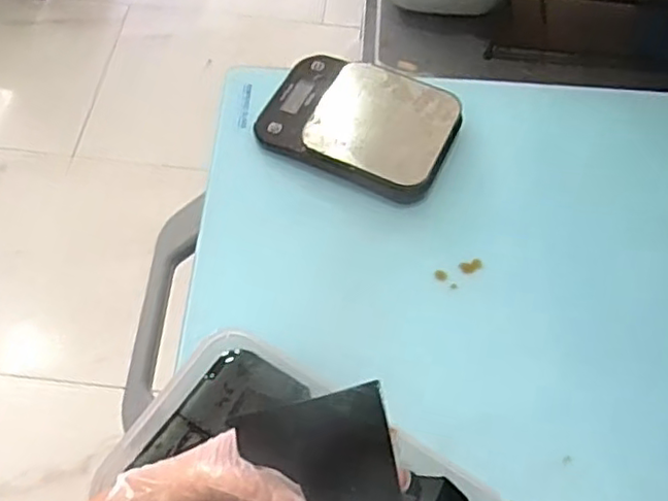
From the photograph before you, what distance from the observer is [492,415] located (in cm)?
54.9

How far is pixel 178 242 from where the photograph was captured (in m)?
0.630

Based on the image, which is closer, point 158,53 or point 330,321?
point 330,321

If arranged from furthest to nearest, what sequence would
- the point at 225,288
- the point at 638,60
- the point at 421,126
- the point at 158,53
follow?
the point at 158,53 → the point at 638,60 → the point at 421,126 → the point at 225,288

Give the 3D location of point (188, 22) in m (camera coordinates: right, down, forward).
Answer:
(-0.437, -0.683, 1.942)

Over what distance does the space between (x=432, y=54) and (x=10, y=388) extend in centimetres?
106.1

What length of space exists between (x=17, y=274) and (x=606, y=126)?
1.399 m

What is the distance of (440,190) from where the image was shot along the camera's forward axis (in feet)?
2.109

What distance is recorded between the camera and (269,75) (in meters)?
0.736

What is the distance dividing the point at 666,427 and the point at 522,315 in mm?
149

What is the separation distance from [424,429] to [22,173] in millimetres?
1375

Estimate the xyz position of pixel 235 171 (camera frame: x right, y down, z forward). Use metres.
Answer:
(-0.098, -0.079, 0.647)

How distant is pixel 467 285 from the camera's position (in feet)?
1.977

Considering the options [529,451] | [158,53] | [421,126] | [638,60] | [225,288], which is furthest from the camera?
[158,53]

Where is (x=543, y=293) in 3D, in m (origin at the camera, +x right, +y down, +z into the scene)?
(0.193, 0.039, 0.598)

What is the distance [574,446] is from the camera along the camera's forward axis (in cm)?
53.3

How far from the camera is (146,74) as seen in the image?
1802 mm

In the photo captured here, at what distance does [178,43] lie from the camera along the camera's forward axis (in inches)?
74.33

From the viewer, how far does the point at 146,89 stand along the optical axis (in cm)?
177.2

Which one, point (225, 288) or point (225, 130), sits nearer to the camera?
point (225, 288)

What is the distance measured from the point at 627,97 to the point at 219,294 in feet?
1.614

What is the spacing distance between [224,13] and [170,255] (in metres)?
1.548

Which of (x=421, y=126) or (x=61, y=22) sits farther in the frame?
(x=61, y=22)
